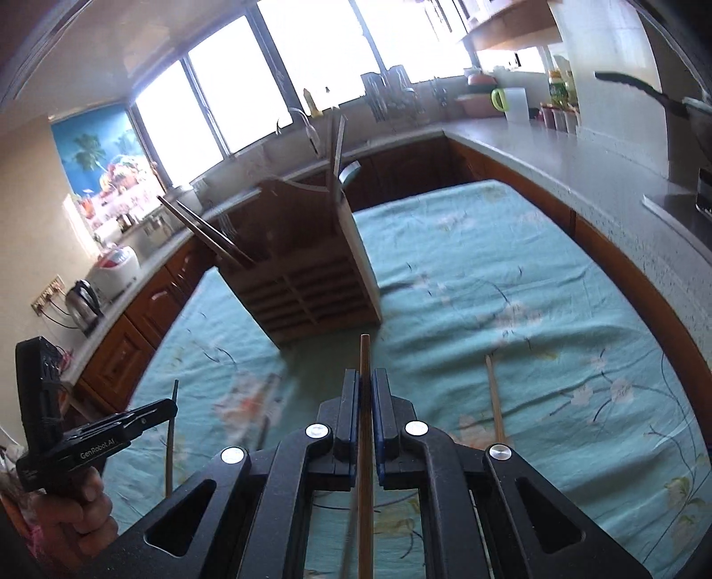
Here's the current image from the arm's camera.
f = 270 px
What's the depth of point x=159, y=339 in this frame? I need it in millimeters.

The depth is 998 millimeters.

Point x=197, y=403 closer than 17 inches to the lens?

Yes.

